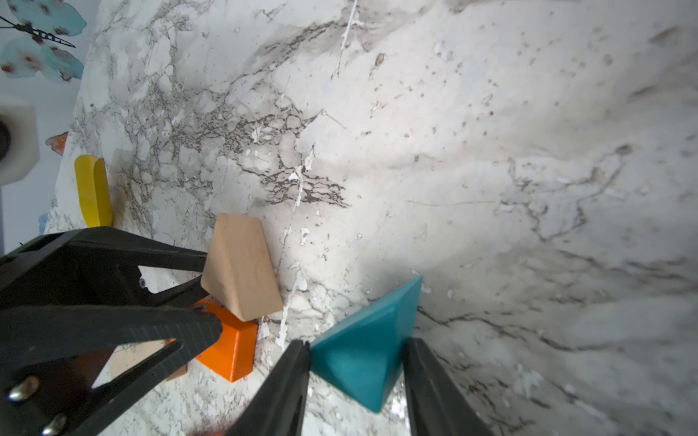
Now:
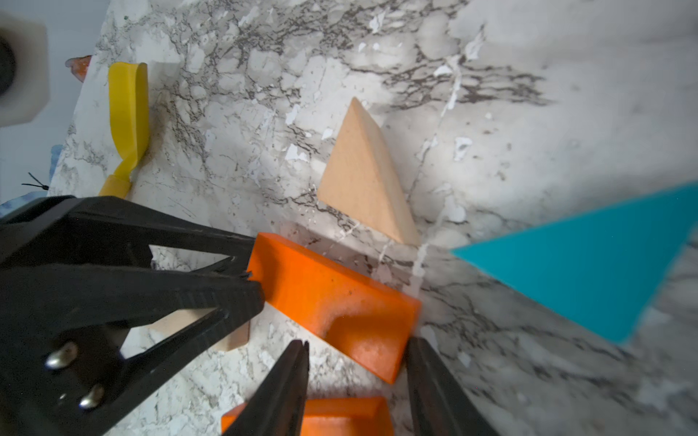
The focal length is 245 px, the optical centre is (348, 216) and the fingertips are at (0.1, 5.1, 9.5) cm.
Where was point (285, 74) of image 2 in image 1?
[202, 169]
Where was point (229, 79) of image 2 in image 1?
[167, 169]
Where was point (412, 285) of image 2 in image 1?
[280, 337]
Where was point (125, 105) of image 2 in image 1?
[87, 194]
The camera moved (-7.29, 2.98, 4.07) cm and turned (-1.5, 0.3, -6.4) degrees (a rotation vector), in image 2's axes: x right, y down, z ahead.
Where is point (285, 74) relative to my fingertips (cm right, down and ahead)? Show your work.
In image 1: (202, 169)
Lens distortion: small
Without the rotation = (202, 169) rotated by (1.5, -0.3, 6.4) degrees = (206, 146)
Shift in x = 206 - 285 = -79 px
Pixels from centre = 206 - 348 = -142 px
Depth = (focal length * move right - pixels from centre * move ahead) / shift = (245 * (-7.29) - (-142) * 4.07) / (-79) = (-1786.05 - (-577.94)) / (-79) = -1208.11 / (-79) = 15.3 cm
Right of the camera: about -4.0 cm
Down from the camera: about -8.3 cm
From the fingertips = (right, down, depth) - fingertips = (-4.0, -8.3, 15.3) - (0.1, 5.1, 9.5) = (-4.1, -13.4, 5.8) cm
Would the fingertips close on that exact spot? no
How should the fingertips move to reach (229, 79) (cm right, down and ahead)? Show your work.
In image 1: (167, 169)
Lens distortion: small, but non-square pixels can throw off triangulation
Estimated depth: about 17.9 cm
Right of the camera: about -8.7 cm
Down from the camera: about -9.4 cm
From the fingertips = (right, down, depth) - fingertips = (-8.7, -9.4, 17.9) - (0.1, 5.1, 9.5) = (-8.8, -14.5, 8.4) cm
Would the fingertips close on that exact spot? no
